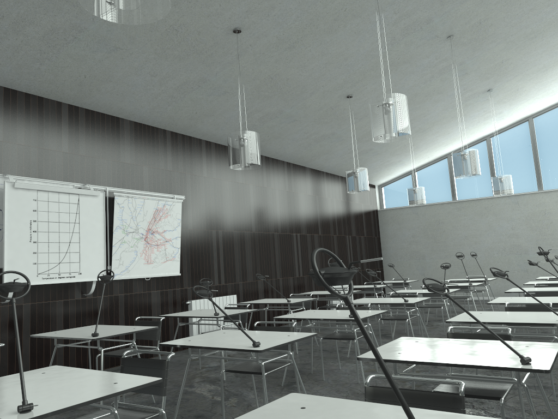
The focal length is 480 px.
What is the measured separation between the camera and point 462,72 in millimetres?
8477

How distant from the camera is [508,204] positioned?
11.9 m

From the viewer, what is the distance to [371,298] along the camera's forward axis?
20.5ft

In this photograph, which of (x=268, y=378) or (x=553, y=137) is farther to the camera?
(x=553, y=137)

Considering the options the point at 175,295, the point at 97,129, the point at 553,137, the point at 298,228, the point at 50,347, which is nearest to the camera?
the point at 50,347

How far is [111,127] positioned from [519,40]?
662cm

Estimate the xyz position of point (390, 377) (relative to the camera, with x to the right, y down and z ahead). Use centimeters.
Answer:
(25, 37, 108)

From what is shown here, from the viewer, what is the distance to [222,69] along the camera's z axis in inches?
246

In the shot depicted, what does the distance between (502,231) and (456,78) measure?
4927mm

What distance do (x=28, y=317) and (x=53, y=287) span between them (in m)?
0.41

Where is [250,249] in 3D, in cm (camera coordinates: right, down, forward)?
(-51, 70, 860)

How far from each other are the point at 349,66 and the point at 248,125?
188cm

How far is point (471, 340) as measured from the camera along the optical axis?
2875 mm

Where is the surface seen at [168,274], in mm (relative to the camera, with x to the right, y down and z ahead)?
(-1560, 921, 6834)

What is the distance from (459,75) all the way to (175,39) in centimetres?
537

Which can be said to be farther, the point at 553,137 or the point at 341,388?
the point at 553,137

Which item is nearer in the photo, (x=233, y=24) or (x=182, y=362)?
(x=233, y=24)

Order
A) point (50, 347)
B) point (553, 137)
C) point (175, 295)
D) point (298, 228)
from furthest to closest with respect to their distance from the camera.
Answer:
point (553, 137)
point (298, 228)
point (175, 295)
point (50, 347)

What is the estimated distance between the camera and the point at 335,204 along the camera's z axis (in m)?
11.6

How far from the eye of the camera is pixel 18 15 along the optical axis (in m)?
4.49

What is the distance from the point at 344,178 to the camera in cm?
1222

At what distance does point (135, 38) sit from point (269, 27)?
156 cm

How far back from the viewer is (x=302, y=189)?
10.4 metres
